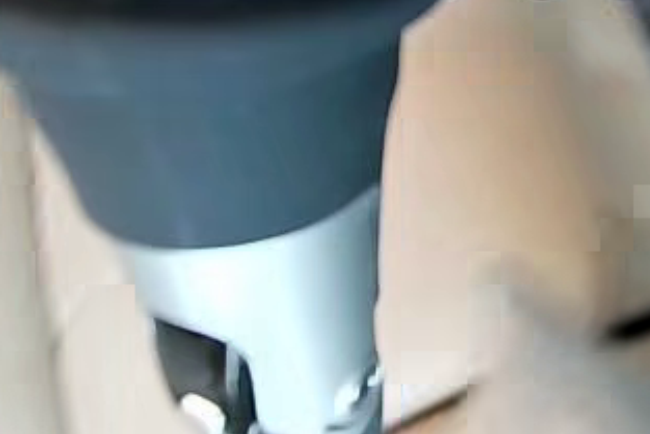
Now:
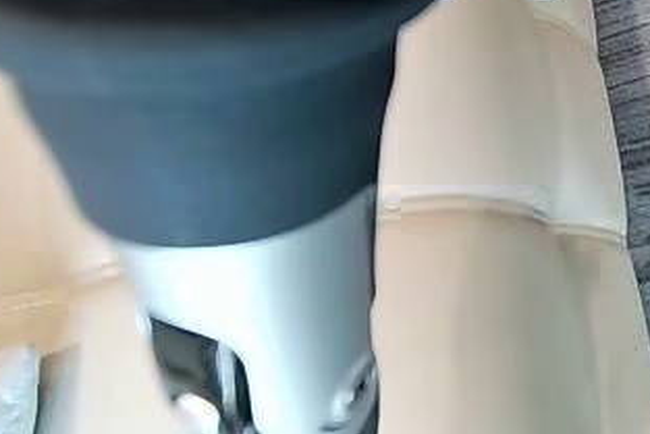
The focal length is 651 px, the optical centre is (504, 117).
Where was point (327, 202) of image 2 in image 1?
on the gripper
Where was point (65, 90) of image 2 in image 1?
on the gripper
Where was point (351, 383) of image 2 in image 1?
on the gripper
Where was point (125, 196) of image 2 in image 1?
on the gripper
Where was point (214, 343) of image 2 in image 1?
on the gripper
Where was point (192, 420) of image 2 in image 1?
on the gripper
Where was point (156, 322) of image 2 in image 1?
on the gripper
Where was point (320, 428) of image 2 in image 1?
on the gripper
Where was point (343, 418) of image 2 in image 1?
on the gripper
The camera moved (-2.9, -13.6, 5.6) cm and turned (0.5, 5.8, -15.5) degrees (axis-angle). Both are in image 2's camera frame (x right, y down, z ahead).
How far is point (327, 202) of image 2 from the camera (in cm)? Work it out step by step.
Same point in image 1: it moves with the camera, so can't triangulate
Estimated depth ≈ 6.1 cm
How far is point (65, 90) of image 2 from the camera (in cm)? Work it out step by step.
Same point in image 1: it moves with the camera, so can't triangulate
Estimated depth ≈ 5.0 cm
